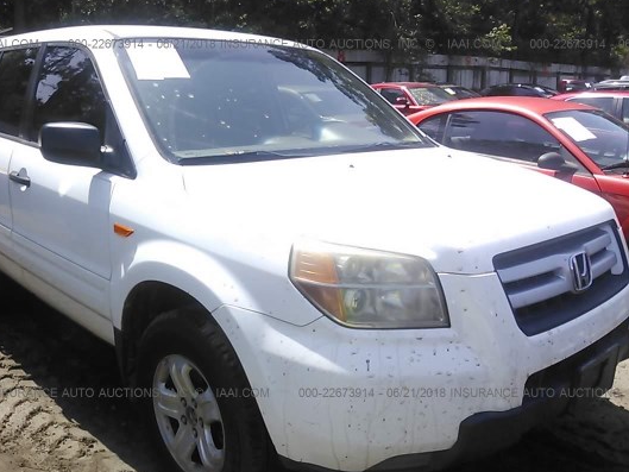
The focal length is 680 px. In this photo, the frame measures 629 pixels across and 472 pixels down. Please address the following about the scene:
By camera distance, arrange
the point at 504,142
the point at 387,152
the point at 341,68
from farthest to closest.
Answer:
the point at 504,142, the point at 341,68, the point at 387,152

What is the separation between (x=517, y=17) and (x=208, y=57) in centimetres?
3543

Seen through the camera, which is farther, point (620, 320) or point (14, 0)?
point (14, 0)

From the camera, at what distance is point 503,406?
7.14 feet

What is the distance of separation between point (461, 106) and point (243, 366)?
4.52 m

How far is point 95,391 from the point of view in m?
3.76

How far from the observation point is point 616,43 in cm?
4145

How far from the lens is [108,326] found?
3022mm

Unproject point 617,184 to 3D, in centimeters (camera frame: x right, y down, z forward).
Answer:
(222, -37, 508)

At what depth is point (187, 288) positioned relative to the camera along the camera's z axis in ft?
7.92

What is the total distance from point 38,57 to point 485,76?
31.4m

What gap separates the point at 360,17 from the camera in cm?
2434

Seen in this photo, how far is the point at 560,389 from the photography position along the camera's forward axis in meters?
2.37

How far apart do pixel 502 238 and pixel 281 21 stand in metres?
21.0

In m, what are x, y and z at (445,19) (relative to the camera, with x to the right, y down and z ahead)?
(5.10, -8.45, 27.05)

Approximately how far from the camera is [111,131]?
2989 millimetres

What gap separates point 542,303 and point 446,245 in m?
0.46

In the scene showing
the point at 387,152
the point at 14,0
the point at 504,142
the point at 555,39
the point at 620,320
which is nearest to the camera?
the point at 620,320

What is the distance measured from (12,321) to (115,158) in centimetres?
238

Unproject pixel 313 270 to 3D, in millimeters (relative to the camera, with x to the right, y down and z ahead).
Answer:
(-4, 109, 2152)

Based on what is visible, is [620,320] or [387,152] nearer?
[620,320]

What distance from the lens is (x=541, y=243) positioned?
240 centimetres

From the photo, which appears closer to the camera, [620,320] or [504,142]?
[620,320]
